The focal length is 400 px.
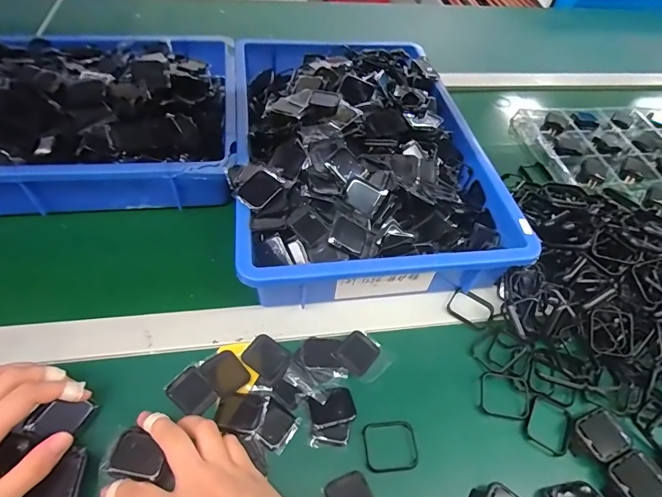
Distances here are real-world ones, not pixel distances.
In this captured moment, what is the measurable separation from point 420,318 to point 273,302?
6.00 inches

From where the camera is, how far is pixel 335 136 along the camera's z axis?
16.94 inches

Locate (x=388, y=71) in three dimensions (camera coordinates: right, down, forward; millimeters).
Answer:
(78, -240, 544)

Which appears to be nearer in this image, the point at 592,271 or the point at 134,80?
the point at 592,271

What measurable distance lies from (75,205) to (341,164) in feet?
1.027

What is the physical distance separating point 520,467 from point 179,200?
440 mm

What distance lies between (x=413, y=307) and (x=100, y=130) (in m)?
0.391

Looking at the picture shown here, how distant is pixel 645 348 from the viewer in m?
0.389

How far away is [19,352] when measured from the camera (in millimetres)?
365

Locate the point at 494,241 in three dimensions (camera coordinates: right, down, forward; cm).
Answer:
(17.1, -0.7, 42.1)

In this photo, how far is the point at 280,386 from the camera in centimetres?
36.0

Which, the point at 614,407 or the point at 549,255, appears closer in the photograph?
the point at 614,407

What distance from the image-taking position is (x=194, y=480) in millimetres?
269

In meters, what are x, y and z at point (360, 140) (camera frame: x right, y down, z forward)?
(0.034, -0.123, 0.456)

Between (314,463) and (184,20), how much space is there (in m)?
0.882

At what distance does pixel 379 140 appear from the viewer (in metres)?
0.447

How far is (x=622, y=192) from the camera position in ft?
1.804

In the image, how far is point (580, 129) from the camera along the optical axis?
64.0cm

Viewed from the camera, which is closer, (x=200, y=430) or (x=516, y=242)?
(x=200, y=430)

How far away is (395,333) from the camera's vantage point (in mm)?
403

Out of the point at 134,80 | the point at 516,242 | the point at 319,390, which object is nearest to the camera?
the point at 319,390

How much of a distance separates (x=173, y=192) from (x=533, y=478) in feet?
1.486

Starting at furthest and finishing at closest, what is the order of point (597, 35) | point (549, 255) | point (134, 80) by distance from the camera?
point (597, 35), point (134, 80), point (549, 255)
